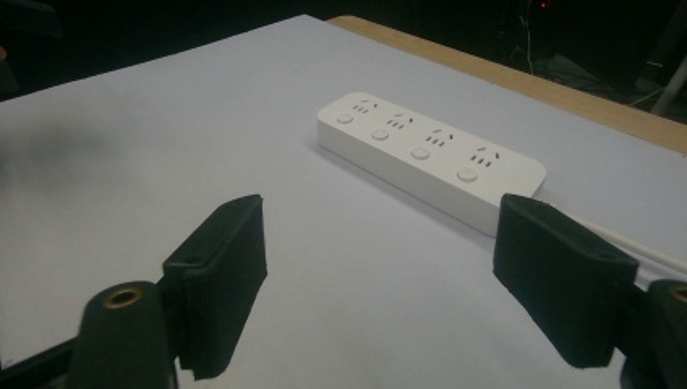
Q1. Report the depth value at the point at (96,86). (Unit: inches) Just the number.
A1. 18.5

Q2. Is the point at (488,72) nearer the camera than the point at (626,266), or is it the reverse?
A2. point at (626,266)

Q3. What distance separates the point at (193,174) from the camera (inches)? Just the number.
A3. 12.9

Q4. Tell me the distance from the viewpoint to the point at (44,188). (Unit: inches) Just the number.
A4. 12.6

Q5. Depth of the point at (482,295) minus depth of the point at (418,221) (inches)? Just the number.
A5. -1.9

